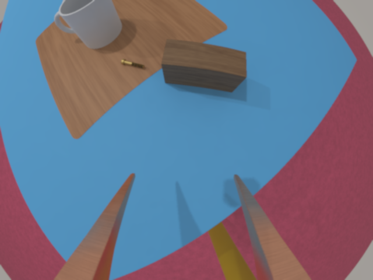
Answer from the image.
For the fingers to point right at the block located at x=203, y=65, the wrist-cam view says move up.
Between the mug located at x=90, y=21 and the bolt located at x=131, y=63, the end effector is closest to the bolt.
The block located at x=203, y=65 is at a depth of 0.167 meters.
Relative to the end effector, the block located at x=203, y=65 falls on the right.
